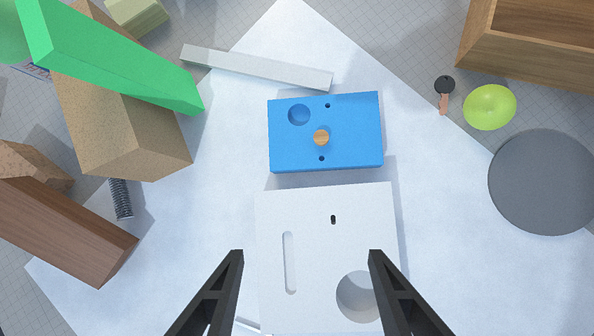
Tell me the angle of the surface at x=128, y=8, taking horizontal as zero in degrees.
0 deg
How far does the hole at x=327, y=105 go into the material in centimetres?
0.8 centimeters
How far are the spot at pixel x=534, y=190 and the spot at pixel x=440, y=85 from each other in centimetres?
12.4 centimeters
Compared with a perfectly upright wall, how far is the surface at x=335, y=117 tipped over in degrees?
90 deg
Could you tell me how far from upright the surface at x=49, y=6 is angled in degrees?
11 deg
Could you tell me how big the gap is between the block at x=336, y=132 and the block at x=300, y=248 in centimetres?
1.6 centimeters
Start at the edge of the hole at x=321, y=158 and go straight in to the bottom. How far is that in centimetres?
0.6 centimeters
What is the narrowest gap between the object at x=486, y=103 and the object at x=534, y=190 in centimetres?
1.9 centimeters
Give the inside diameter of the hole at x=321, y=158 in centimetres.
0.5 centimeters
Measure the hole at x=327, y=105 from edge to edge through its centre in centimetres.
0.5 centimeters
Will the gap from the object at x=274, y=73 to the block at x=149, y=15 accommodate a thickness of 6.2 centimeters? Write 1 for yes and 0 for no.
0
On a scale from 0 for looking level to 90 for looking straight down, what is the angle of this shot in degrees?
80 deg
